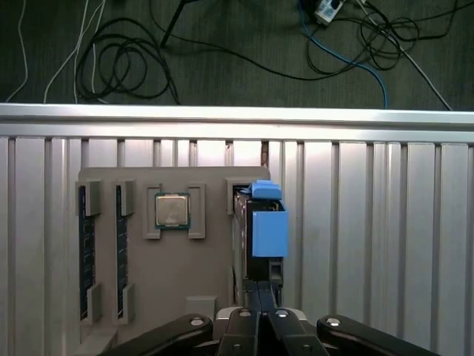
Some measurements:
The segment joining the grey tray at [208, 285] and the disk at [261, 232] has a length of 18.0 cm.
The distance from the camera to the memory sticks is 29.7 cm.
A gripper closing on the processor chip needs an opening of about 3.6 cm.
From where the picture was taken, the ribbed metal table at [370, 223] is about 33.2 cm away.
